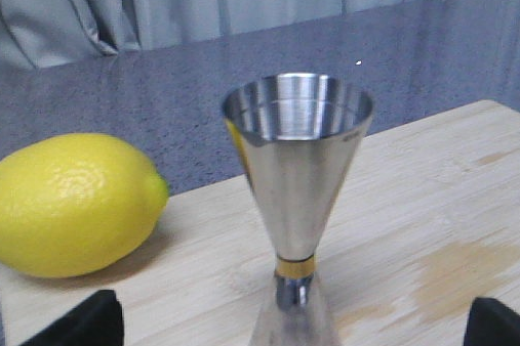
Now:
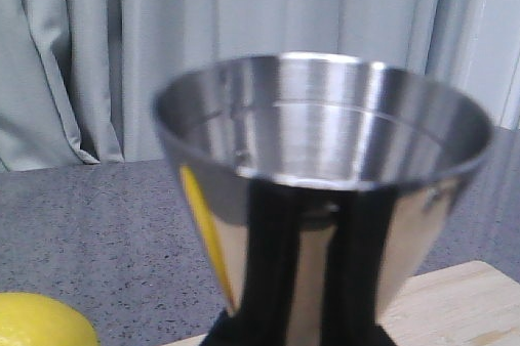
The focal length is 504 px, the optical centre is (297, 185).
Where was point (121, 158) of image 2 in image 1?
[138, 46]
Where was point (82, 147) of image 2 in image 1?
[100, 38]
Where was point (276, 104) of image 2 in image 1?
moved
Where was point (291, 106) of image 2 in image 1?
moved
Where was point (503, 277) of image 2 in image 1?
[508, 111]
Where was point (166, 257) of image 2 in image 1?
[196, 126]
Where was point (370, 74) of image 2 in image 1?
moved
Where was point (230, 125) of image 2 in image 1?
moved
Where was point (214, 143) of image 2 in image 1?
moved
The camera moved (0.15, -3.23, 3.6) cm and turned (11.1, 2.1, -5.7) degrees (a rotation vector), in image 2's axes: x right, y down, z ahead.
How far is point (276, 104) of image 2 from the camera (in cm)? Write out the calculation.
In image 1: it moved, so can't triangulate
Depth ≈ 9.5 cm
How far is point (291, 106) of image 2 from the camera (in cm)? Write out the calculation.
In image 1: it moved, so can't triangulate
Depth ≈ 9.6 cm
